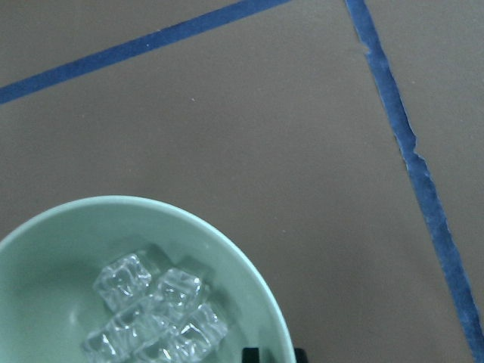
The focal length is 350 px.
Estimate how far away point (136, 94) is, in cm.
19.4
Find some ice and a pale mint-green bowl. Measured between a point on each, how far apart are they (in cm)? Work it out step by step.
Ice: at (122, 283), depth: about 17.2 cm
Pale mint-green bowl: at (53, 257), depth: about 15.7 cm
Offset across the image: about 3.0 cm
Depth offset = 17.2 - 15.7 = 1.5 cm
Distance = sqrt(offset across the image^2 + depth offset^2) = sqrt(3.0^2 + 1.5^2) = 3.4 cm
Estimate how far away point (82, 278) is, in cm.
17.1
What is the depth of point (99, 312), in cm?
17.4
